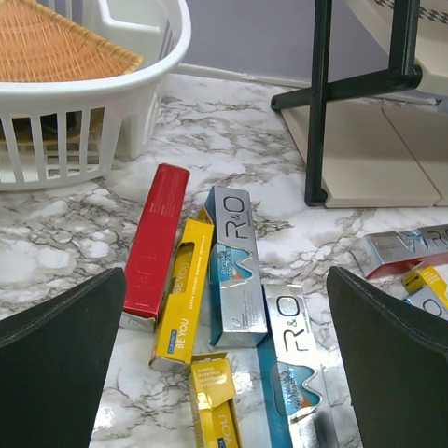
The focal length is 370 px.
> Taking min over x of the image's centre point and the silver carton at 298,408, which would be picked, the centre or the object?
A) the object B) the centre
B
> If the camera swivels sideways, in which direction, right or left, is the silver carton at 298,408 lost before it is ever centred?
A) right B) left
B
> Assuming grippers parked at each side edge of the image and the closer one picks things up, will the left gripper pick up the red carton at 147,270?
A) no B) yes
B
